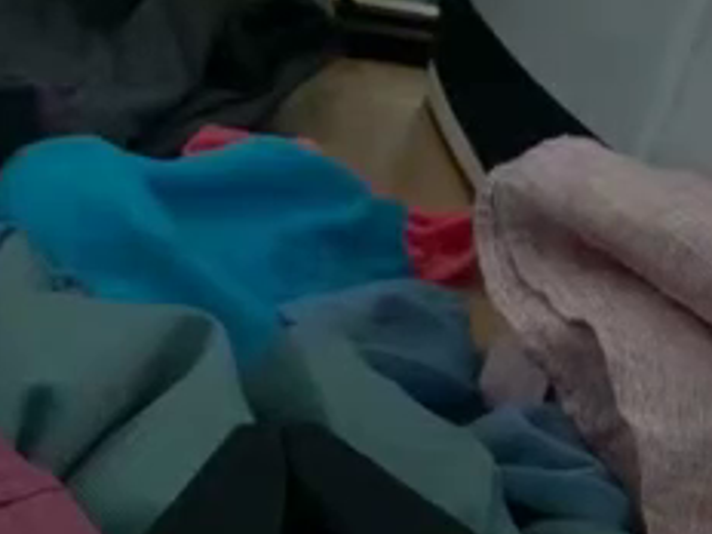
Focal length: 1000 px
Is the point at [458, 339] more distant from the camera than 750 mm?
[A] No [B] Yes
[A] No
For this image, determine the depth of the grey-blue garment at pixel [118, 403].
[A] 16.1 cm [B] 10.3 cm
[A] 16.1 cm
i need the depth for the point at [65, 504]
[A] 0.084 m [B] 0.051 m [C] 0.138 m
[C] 0.138 m
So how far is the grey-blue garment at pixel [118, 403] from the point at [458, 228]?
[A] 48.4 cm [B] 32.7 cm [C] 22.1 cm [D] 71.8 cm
[B] 32.7 cm
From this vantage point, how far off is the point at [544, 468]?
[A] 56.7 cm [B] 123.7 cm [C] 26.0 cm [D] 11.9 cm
[C] 26.0 cm
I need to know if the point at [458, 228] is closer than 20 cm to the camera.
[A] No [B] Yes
[A] No
